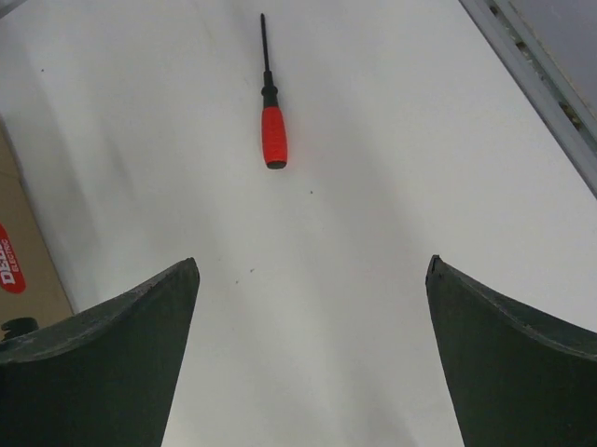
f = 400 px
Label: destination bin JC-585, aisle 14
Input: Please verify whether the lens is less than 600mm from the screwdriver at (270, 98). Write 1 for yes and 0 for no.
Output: 1
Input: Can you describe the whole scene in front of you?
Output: A screwdriver with a red and black handle lies on a white surface, its dark shaft pointing toward the top of the view. Part of a brown cardboard-like object with a red marking shows at the left edge, and a grey rail-like strip crosses the upper right corner. Your two black gripper fingers reach in from the lower left and lower right.
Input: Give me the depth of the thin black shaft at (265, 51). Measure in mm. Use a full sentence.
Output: The thin black shaft at (265, 51) is at a depth of 400mm.
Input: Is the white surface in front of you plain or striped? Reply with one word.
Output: Plain
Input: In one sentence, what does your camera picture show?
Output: It shows a red-handled screwdriver lying on a white surface, seen between two black gripper fingers.
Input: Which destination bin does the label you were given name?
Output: The label names destination bin JC-585.
